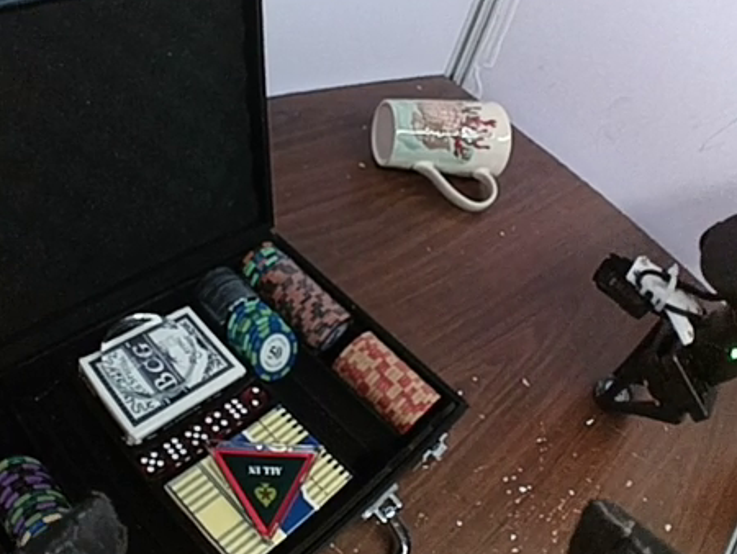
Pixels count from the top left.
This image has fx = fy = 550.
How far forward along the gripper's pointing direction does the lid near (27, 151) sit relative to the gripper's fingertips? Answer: 21.4 cm
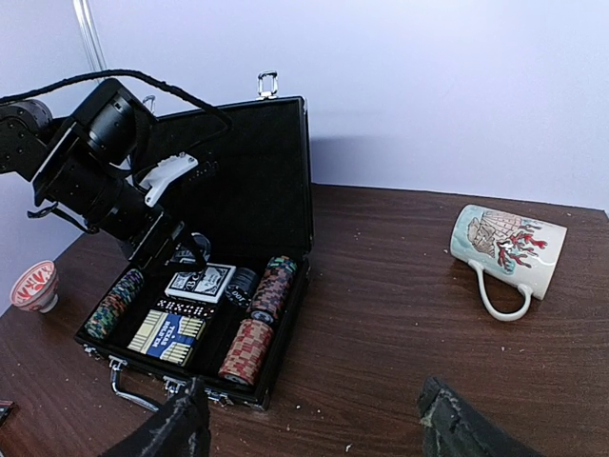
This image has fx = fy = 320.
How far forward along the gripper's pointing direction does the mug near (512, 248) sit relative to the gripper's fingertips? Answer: 22.2 cm
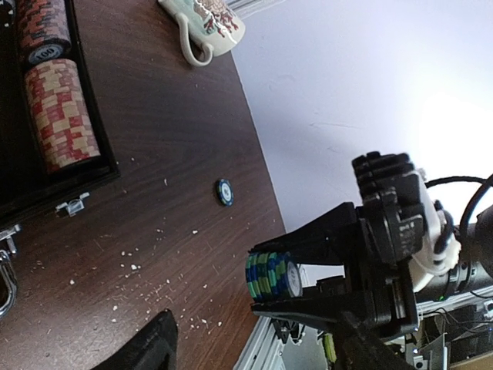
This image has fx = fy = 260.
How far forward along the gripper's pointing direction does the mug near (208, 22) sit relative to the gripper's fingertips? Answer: 35.7 cm
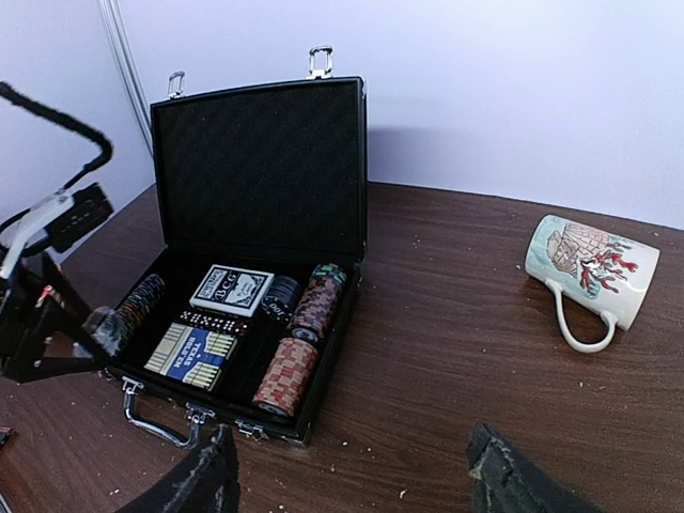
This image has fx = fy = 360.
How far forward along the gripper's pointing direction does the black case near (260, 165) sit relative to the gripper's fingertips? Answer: 36.1 cm
